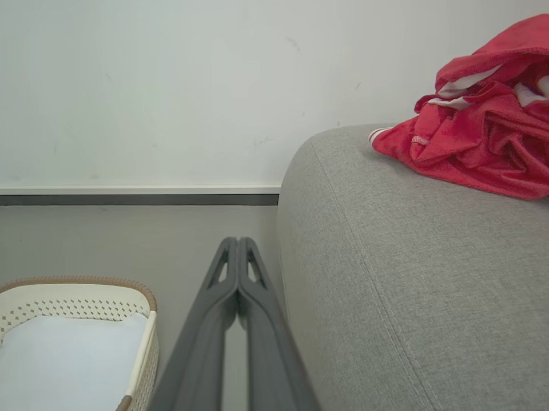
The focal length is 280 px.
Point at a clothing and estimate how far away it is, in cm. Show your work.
Pixel: (499, 132)
Endpoints: (485, 191), (515, 23)
Apparent size = sqrt((515 - 485)^2 + (191 - 23)^2) = 171 px
Real size ≈ 15.0 cm
Distance = focal length * real size / apparent size = 280 * 15.0 / 171 = 24.6 cm
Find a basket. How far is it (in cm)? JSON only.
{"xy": [47, 302], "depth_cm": 48.4}
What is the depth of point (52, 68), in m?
0.63
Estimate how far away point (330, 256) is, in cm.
29.5
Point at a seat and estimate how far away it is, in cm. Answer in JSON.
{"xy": [419, 274], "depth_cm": 22.2}
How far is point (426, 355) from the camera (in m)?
0.18
